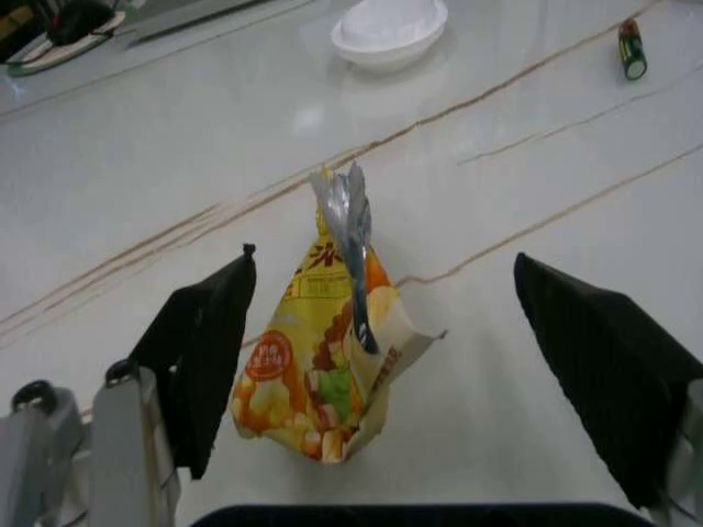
Q1. closest to cam between pixel (688, 208) and pixel (575, 291)? Use a full sentence.
A1. Of pixel (688, 208) and pixel (575, 291), nearest the camera position is pixel (575, 291).

Q2. How far does pixel (422, 294) lie from the point of view of this shot? No need to be exact. Use a full sentence.
A2. Measured from the camera, pixel (422, 294) is 160 mm away.

Q3. Is pixel (664, 136) less than 100 mm from the camera?
A3. no

Q4. Is pixel (164, 329) further away from the camera than pixel (478, 383)?
A4. no

